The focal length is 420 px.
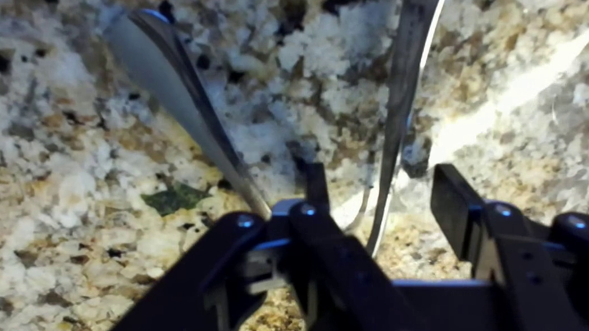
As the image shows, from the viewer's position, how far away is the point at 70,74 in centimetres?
14.5

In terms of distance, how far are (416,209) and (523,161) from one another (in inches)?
2.00

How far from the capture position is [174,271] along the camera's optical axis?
0.099 metres

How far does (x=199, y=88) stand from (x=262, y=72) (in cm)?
2.3

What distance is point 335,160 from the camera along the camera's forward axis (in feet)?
0.560

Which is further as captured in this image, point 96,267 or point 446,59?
point 96,267

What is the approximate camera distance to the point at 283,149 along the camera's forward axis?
0.545 ft

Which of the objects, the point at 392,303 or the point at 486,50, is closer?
the point at 392,303

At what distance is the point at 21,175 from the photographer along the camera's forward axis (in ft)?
0.530

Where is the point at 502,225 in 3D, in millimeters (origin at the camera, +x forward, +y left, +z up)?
(117, -59, -17)

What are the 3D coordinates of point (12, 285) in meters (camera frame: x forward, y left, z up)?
(0.186, 0.123, -0.053)

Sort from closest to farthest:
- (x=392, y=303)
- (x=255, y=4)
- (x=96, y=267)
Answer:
(x=392, y=303) < (x=255, y=4) < (x=96, y=267)

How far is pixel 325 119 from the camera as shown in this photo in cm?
16.2

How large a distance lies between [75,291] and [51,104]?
0.295ft

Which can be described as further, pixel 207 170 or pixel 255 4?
pixel 207 170

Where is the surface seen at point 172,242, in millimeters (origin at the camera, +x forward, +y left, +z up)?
(184, 53, -34)

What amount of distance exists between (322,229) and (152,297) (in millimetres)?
46

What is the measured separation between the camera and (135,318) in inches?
3.33

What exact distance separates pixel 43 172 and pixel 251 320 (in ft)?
0.383

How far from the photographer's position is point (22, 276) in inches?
7.27

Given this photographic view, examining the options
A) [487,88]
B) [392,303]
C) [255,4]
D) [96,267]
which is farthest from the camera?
[96,267]

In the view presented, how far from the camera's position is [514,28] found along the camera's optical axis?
0.494 ft

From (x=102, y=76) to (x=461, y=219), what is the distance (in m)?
0.133
